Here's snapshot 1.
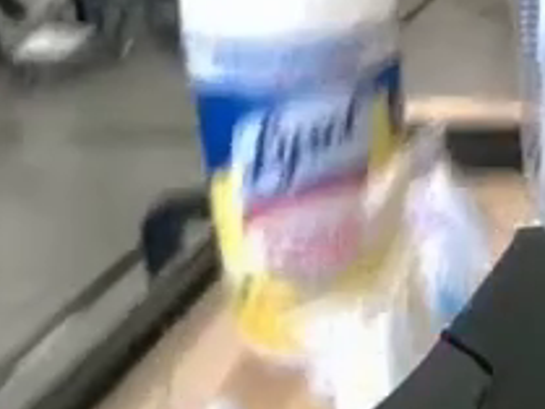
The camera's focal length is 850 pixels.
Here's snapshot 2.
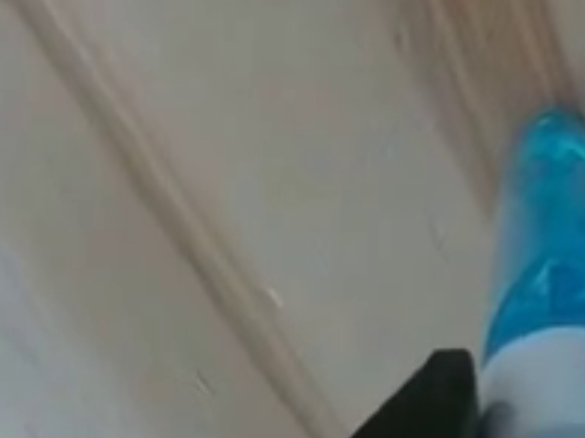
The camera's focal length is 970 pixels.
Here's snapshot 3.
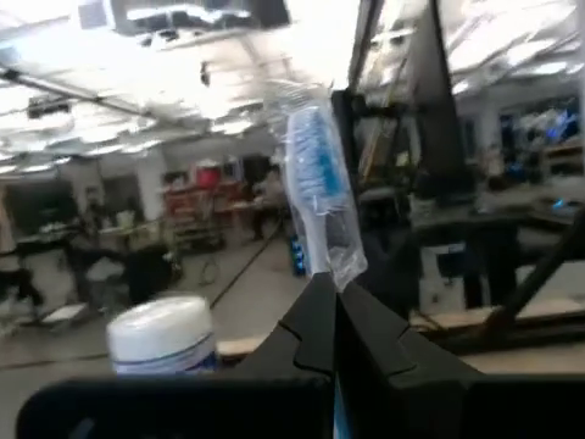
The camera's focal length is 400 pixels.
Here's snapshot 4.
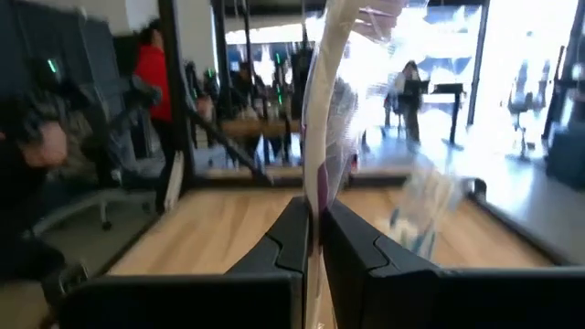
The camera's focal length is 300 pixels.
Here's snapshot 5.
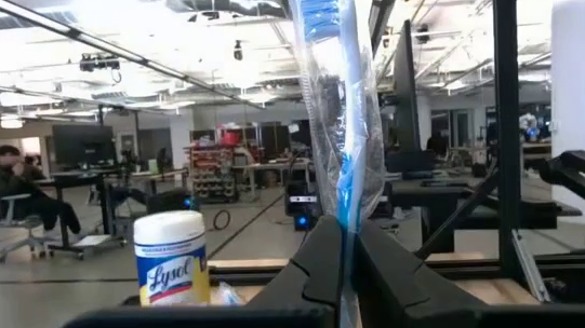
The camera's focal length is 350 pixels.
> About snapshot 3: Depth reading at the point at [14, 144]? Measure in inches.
The camera is 171.7 inches from the point at [14, 144].
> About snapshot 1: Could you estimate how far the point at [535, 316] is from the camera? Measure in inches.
Looks like 3.1 inches.
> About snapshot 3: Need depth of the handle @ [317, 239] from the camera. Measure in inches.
Its depth is about 4.8 inches.
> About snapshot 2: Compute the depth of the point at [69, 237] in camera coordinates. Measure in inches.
Maybe 8.5 inches.
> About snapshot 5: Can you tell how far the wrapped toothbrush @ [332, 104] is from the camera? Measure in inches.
It's about 4.5 inches away.
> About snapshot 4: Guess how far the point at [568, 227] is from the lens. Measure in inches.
80.5 inches from the camera.
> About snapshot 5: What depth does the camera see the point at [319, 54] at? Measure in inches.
I'd say 4.5 inches.
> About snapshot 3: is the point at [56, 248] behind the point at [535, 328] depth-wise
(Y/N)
Y
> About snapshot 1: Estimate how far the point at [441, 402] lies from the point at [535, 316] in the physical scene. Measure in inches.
I'd say 0.7 inches.
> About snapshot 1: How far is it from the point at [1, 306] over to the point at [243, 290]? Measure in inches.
Around 77.4 inches.
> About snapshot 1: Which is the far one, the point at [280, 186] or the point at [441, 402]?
Looks like the point at [280, 186].
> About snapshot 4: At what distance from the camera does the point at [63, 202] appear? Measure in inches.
Somewhere near 98.0 inches.
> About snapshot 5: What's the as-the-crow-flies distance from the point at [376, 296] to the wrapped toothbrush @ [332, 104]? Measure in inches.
Estimated: 2.5 inches.
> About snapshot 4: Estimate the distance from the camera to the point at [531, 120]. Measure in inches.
141.6 inches.
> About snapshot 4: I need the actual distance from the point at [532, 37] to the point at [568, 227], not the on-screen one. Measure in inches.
104.9 inches or so.
